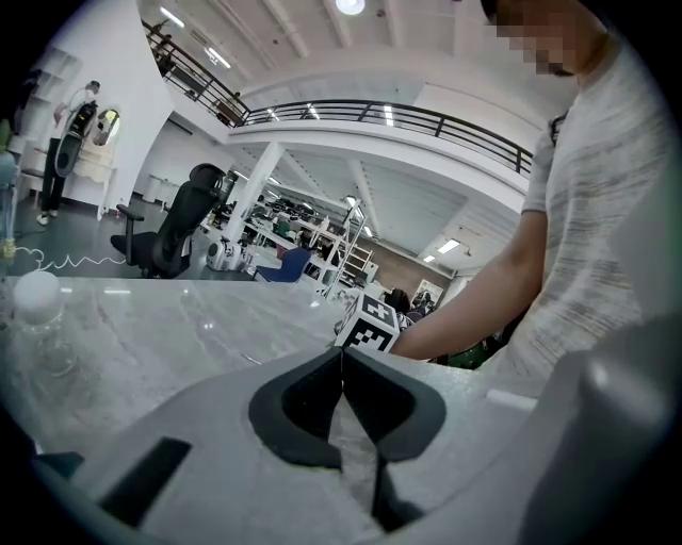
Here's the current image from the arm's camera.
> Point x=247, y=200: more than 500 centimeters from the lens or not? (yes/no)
No.
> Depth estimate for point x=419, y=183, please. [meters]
2.499
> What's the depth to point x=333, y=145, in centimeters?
208.2
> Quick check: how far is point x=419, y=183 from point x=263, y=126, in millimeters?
3426
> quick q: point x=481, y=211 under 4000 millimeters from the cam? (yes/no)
Yes.
